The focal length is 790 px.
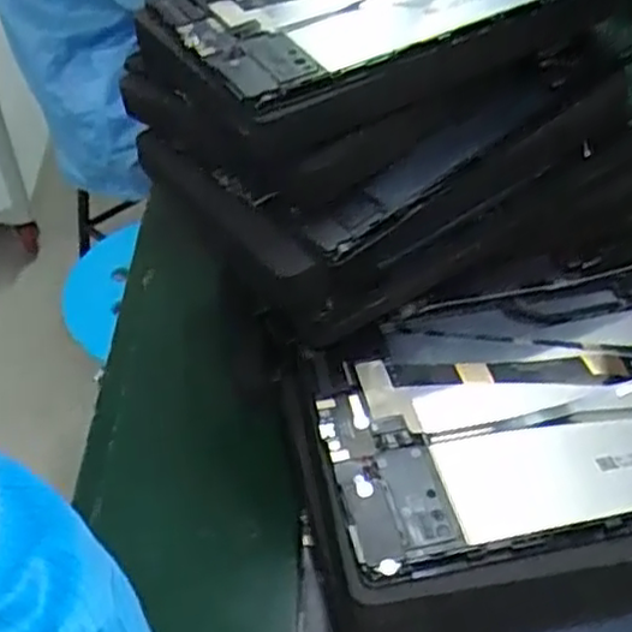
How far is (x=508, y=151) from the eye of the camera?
41.4 centimetres

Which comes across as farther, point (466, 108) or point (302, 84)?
point (466, 108)

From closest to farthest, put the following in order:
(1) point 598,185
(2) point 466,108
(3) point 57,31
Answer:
1. (2) point 466,108
2. (1) point 598,185
3. (3) point 57,31

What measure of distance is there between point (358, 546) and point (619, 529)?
0.107m

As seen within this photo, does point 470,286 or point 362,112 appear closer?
point 362,112

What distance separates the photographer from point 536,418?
373 mm

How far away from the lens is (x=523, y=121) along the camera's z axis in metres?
0.414

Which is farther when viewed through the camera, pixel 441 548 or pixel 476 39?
pixel 476 39

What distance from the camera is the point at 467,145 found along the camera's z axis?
0.400 metres

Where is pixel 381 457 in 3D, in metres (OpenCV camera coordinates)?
(0.029, 0.062, 0.354)

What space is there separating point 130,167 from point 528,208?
98.9 cm

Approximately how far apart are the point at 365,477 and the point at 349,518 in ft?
0.067

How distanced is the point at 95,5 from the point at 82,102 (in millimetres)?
157

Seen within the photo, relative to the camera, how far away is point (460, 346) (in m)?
0.408

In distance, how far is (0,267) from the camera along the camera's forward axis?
70.01 inches

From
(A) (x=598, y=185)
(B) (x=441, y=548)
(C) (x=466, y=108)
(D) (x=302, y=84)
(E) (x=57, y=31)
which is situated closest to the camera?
(B) (x=441, y=548)

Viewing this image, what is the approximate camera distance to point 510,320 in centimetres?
41.8

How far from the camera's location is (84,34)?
3.809 ft

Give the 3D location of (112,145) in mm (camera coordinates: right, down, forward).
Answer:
(-320, -267, 1232)

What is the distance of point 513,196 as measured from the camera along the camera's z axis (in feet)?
1.393

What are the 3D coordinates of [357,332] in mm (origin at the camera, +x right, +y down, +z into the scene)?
(21, 8, 406)

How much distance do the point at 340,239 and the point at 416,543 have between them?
0.449 ft

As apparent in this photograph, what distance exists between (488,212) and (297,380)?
0.134 m
